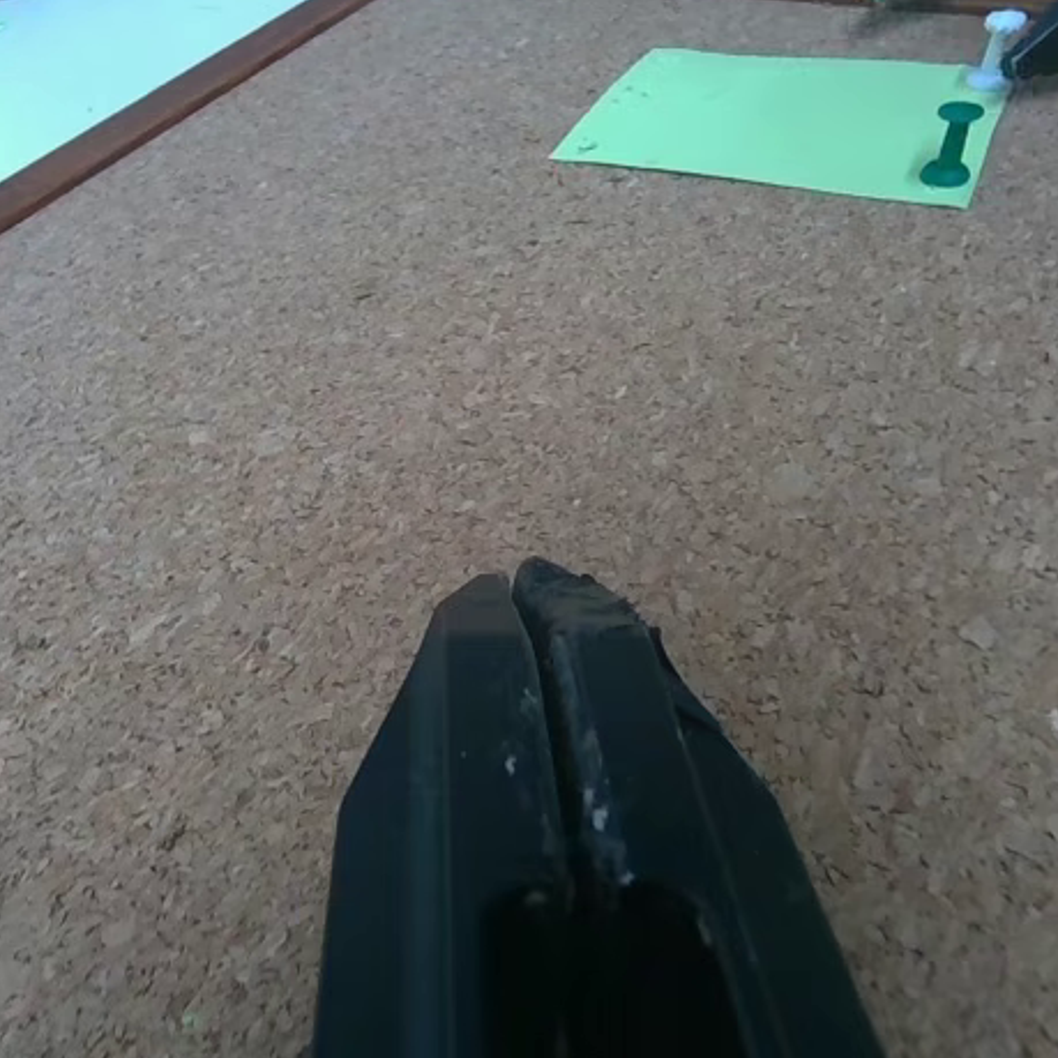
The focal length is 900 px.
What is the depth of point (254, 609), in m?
0.117
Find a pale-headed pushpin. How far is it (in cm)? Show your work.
Location: (946, 171)
Opposite edges: (942, 188), (960, 102)
Size in pixels = √((960 - 942)² + (188 - 102)²) = 88 px
True size ≈ 1.4 cm
Depth = focal length × true size / size in pixels = 900 × 1.4 / 88 = 14.3 cm
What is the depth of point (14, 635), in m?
0.121
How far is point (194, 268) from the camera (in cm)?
17.5
